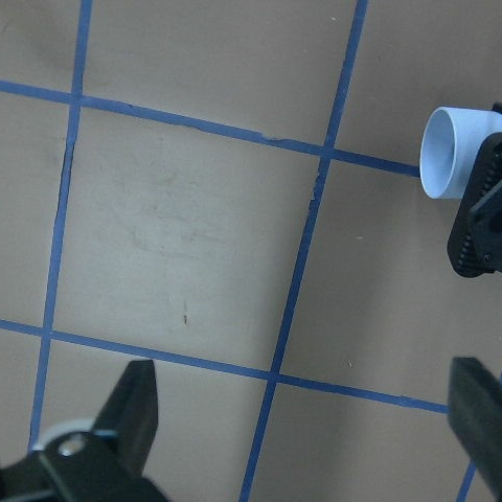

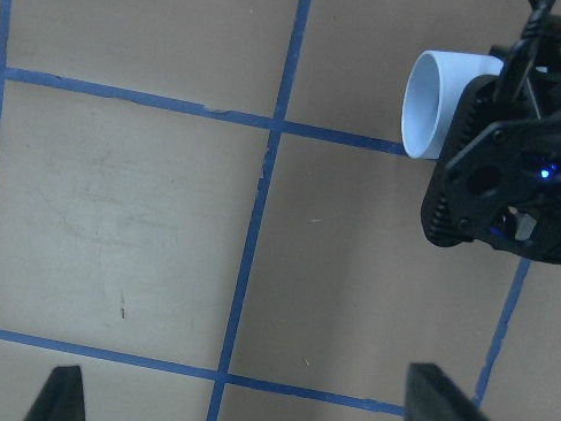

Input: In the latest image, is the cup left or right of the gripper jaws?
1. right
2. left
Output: 1
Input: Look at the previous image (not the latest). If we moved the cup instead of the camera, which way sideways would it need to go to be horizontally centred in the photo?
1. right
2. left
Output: 2
